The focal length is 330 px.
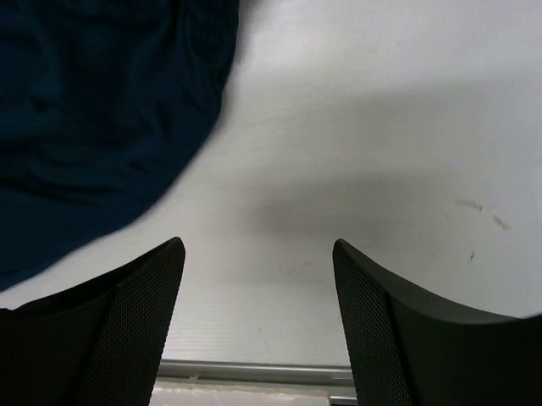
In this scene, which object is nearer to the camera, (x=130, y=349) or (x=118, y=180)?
(x=130, y=349)

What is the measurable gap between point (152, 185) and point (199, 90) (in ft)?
0.222

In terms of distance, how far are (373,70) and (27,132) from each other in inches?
8.11

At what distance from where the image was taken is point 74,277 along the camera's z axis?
0.274 meters

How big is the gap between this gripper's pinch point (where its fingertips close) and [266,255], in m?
0.080

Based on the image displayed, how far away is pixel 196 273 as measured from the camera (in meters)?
0.248

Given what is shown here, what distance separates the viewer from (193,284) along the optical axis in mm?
255

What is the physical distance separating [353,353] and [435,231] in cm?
11.5

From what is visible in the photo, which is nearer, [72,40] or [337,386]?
[72,40]

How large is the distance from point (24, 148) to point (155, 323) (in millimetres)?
172

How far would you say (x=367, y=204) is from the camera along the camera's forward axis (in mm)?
197

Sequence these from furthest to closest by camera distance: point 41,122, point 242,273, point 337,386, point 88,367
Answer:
point 337,386
point 242,273
point 41,122
point 88,367

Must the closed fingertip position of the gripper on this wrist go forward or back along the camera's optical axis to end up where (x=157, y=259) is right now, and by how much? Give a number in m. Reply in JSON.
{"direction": "back", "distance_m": 0.032}

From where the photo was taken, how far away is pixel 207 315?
269mm

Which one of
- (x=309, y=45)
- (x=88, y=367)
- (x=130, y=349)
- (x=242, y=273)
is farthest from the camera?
(x=242, y=273)

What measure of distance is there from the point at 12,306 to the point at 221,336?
0.205 m

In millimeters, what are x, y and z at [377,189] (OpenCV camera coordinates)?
(61, -11, 191)

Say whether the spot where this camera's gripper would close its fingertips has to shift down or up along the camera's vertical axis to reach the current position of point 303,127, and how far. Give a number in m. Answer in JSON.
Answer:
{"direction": "up", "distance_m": 0.061}

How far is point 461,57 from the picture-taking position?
0.151m

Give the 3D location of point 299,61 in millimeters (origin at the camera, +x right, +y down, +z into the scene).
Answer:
(14, -73, 165)

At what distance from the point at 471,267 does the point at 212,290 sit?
0.179 meters

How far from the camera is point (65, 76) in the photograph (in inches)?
7.07

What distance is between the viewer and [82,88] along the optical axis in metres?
0.181

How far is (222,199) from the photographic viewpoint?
0.696 feet

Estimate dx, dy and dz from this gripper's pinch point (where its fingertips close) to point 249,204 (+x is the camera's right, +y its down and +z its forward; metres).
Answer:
(-0.008, -0.019, 0.062)

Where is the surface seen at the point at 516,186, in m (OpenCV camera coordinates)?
(0.131, -0.012, 0.175)

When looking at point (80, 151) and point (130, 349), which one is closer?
point (130, 349)
